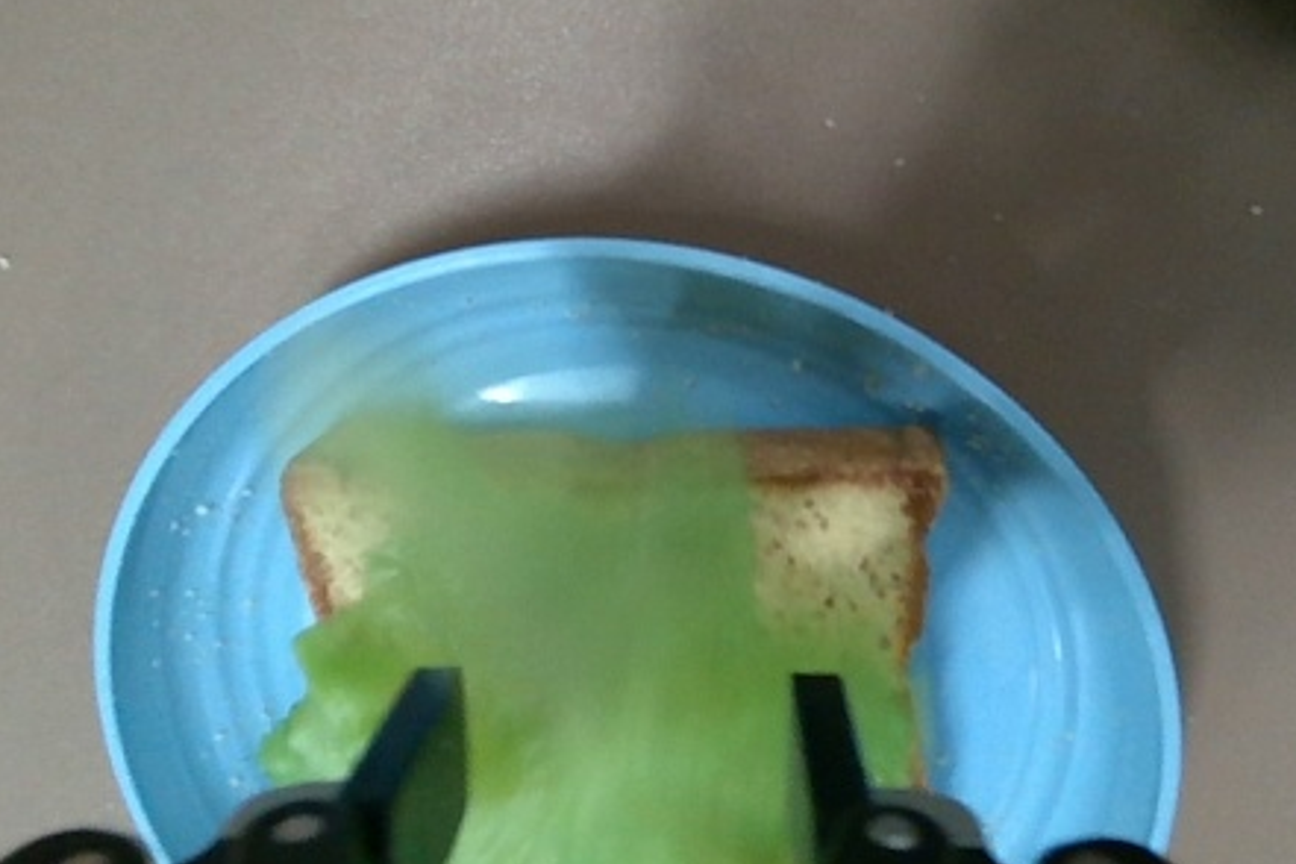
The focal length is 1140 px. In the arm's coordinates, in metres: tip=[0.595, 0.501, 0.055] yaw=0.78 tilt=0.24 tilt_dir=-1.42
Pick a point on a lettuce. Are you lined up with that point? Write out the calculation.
Lettuce: pixel (598, 671)
Going straight down, the gripper lands at: (656, 651)
Offset right in the picture ~ -0.010 m
Offset up in the picture ~ -0.004 m
Picture right, in the arm's axes = (cos(yaw), sin(yaw)) = (cos(0.78), sin(0.78)) = (0.711, 0.703)
Picture up, in the arm's axes = (-sin(yaw), cos(yaw)) = (-0.703, 0.711)
Move = offset right * picture right + offset up * picture up = -0.010 * (0.711, 0.703) + (-0.004) * (-0.703, 0.711) = (-0.004, -0.010) m
Target = tip + move = (0.595, 0.501) + (-0.004, -0.010) = (0.591, 0.491) m
Distance to move = sqrt((-0.004)**2 + (-0.010)**2) = 0.011 m
Lined up (within 0.02 m)? 0.011 < 0.02, so yes
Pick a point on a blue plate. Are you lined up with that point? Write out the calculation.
Blue plate: pixel (204, 556)
Going straight down, the gripper lands at: (656, 651)
Offset right in the picture ~ -0.091 m
Offset up in the picture ~ -0.001 m
Picture right, in the arm's axes = (cos(yaw), sin(yaw)) = (cos(0.78), sin(0.78)) = (0.711, 0.703)
Picture up, in the arm's axes = (-sin(yaw), cos(yaw)) = (-0.703, 0.711)
Move = offset right * picture right + offset up * picture up = -0.091 * (0.711, 0.703) + (-0.001) * (-0.703, 0.711) = (-0.064, -0.065) m
Target = tip + move = (0.595, 0.501) + (-0.064, -0.065) = (0.531, 0.436) m
Distance to move = sqrt((-0.064)**2 + (-0.065)**2) = 0.091 m
Lined up (within 0.02 m)? 0.091 >= 0.02, so no
